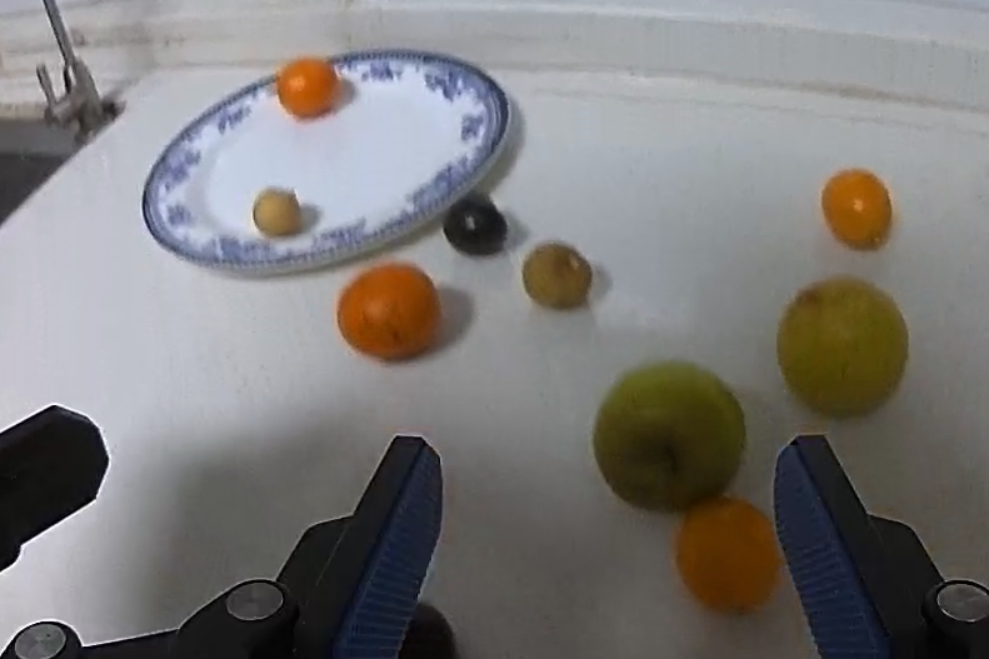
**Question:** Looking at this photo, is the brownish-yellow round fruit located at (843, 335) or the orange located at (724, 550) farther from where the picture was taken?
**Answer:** The brownish-yellow round fruit sits farther back.

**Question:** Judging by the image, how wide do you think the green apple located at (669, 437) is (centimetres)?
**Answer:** 4.8 centimetres

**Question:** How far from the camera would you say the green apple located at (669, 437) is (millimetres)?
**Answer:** Looks like 224 millimetres.

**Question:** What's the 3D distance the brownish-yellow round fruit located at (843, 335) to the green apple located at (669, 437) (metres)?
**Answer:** The distance is about 0.072 metres.

